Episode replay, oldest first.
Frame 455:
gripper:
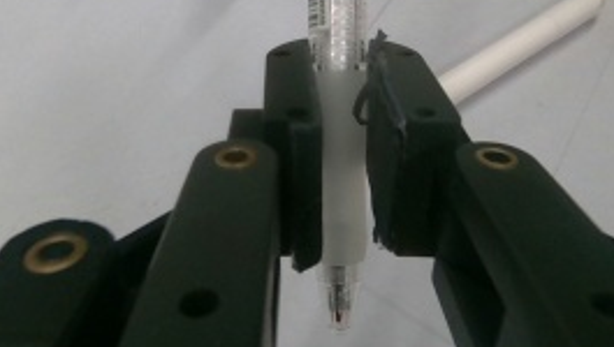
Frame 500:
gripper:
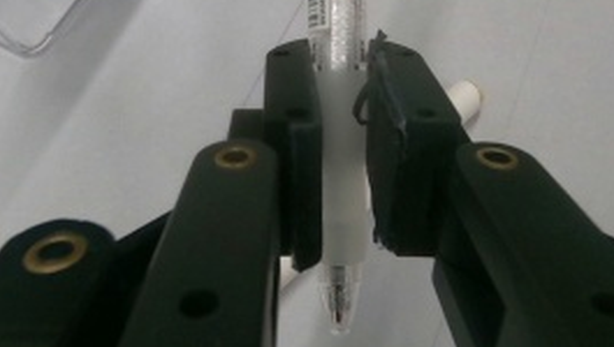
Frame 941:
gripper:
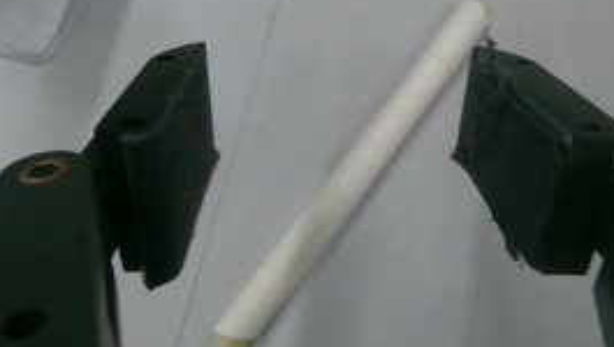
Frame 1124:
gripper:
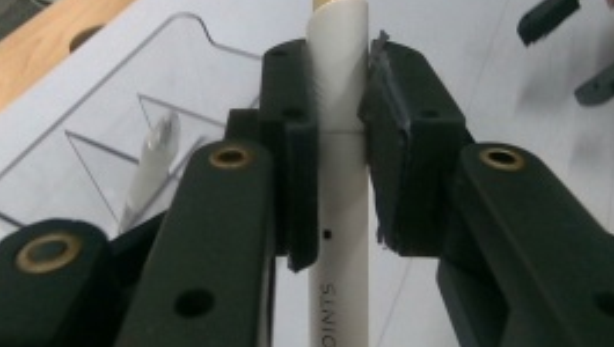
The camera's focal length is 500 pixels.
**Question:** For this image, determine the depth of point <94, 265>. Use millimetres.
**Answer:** 62 millimeters from the camera.

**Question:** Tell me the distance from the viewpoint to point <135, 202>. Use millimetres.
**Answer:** Looks like 183 millimeters.

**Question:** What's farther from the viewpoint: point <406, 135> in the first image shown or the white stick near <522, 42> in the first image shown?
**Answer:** The white stick near <522, 42> in the first image shown lies farther out.

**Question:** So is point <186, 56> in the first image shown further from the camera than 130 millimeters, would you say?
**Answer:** yep

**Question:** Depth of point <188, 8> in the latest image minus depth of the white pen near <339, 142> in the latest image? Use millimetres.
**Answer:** Around 324 millimeters deeper.

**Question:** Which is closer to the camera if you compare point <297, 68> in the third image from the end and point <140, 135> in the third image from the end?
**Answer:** Point <297, 68> in the third image from the end, it seems.

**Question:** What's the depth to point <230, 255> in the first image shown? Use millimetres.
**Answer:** Maybe 62 millimeters.

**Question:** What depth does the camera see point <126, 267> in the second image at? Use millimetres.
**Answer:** Looks like 69 millimeters.

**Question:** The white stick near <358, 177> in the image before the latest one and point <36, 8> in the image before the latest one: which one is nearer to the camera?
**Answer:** The white stick near <358, 177> in the image before the latest one is closest.

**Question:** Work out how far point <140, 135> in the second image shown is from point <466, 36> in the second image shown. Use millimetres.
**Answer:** 131 millimeters

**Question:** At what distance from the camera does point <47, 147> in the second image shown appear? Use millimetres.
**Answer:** 183 millimeters, roughly.

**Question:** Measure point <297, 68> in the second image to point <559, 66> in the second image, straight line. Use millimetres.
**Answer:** Estimated: 142 millimeters.

